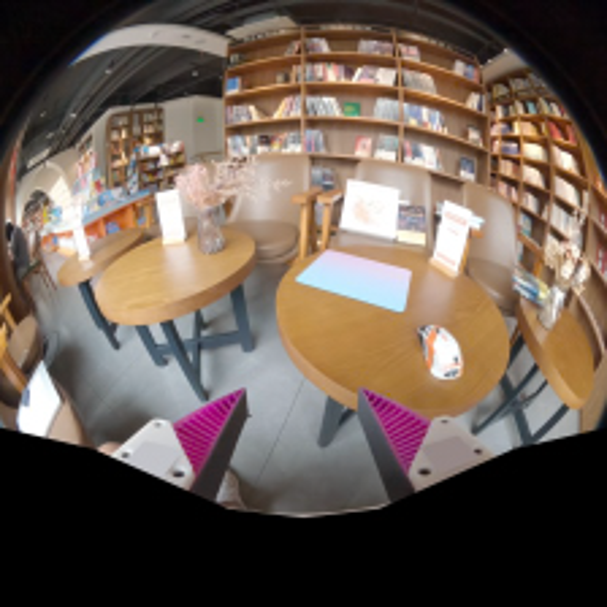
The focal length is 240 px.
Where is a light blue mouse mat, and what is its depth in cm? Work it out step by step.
Position in the image: (353, 280)
Endpoints: (311, 264), (408, 292)
Apparent span = sqrt((408 - 311)^2 + (292 - 264)^2) = 101 px
Real span: about 26.2 cm
Depth = focal length * real span / apparent span = 240 * 26.2 / 101 = 62.3 cm
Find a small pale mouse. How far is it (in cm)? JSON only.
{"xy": [440, 350], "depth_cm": 34.2}
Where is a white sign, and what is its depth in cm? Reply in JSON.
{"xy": [172, 215], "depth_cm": 73.6}
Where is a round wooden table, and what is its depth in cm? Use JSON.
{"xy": [340, 340], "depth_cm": 41.5}
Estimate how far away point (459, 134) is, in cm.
142.0
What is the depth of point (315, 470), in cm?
64.7
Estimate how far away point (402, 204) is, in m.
1.075
